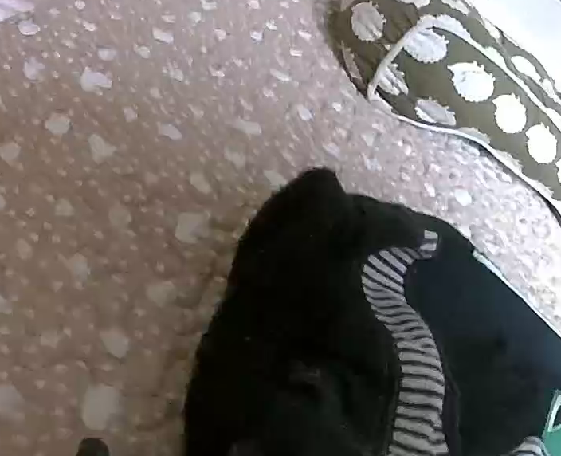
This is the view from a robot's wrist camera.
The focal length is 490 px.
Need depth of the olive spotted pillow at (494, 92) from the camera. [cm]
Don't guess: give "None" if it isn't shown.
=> 37.2
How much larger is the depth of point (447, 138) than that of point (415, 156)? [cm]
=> 6.1
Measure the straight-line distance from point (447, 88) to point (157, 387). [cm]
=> 32.0
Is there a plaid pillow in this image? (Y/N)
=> N
